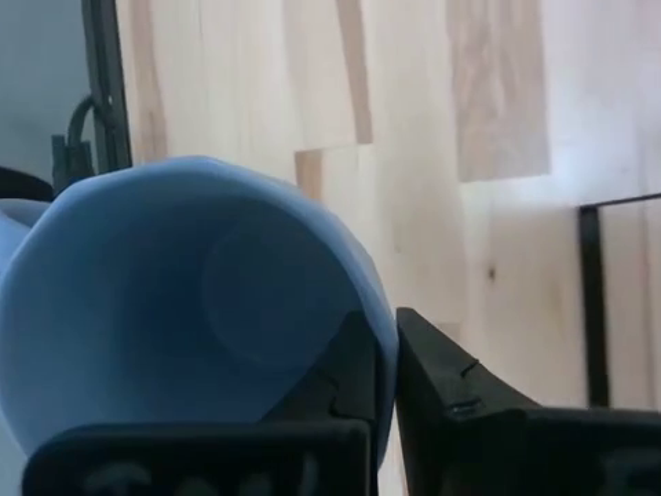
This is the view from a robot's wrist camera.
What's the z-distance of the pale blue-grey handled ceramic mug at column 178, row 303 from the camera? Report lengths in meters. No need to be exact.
Around 0.15 metres.
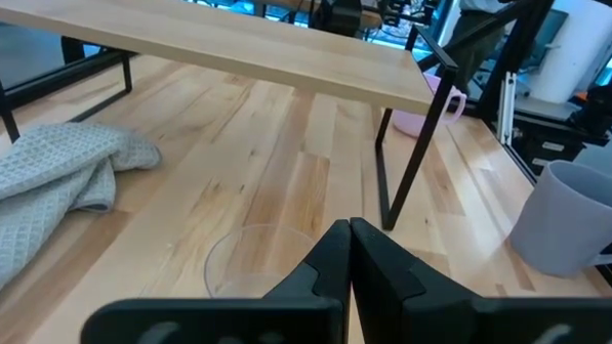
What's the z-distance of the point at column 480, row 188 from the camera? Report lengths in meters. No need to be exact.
Around 0.47 metres.
